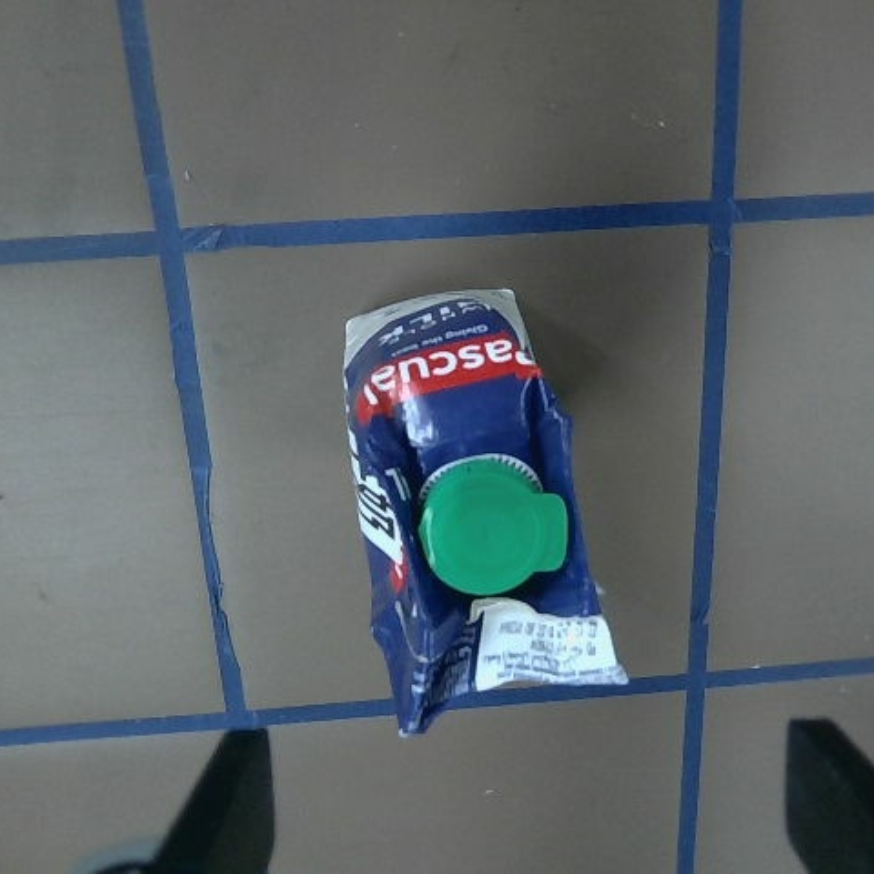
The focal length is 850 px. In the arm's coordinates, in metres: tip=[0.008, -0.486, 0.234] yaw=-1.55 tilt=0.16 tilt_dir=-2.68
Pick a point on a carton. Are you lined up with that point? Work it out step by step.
Carton: at (468, 548)
Going straight down, the gripper lands at: (495, 621)
Error right in the picture ≈ -0.007 m
Error up in the picture ≈ 0.020 m
Picture right, in the arm's axes = (cos(yaw), sin(yaw)) = (cos(-1.55), sin(-1.55)) = (0.021, -1.000)
Picture up, in the arm's axes = (-sin(yaw), cos(yaw)) = (1.000, 0.021)
Move = error right × picture right + error up × picture up = -0.007 × (0.021, -1.000) + 0.020 × (1.000, 0.021) = (0.020, 0.007) m
Target = tip + move = (0.008, -0.486) + (0.020, 0.007) = (0.028, -0.479) m
Distance to move = √(0.020² + 0.007²) = 0.021 m
Lined up (within 0.02 m)? 0.021 ≥ 0.02, so no
